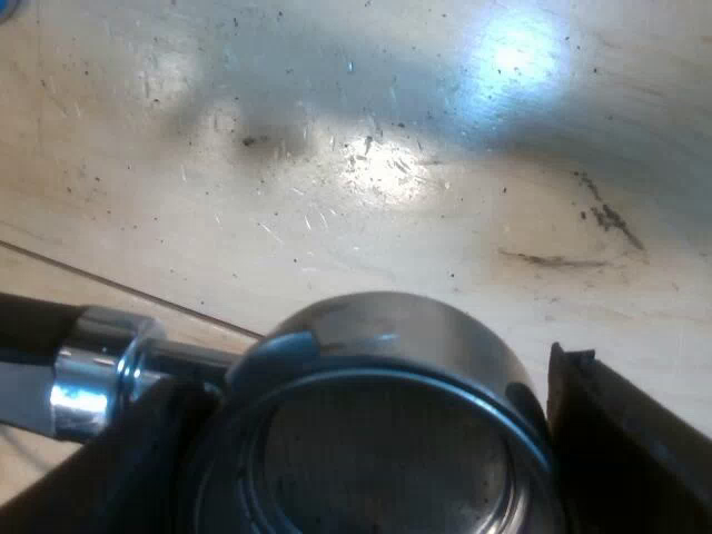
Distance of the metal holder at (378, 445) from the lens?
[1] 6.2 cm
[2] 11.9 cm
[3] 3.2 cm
2

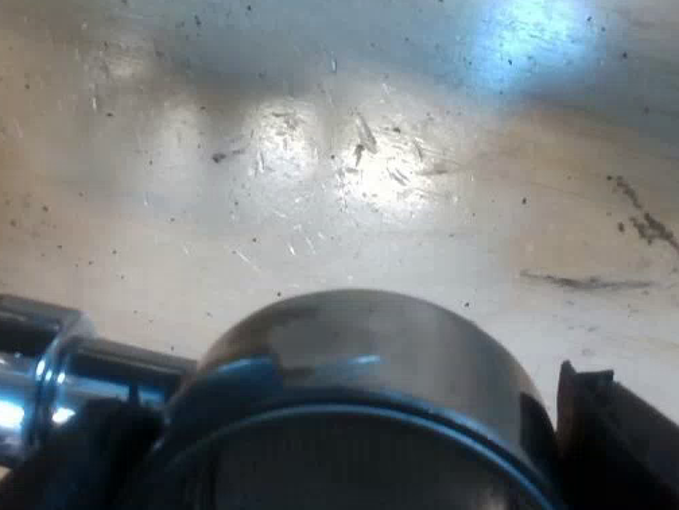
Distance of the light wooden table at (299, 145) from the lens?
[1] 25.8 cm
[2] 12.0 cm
1

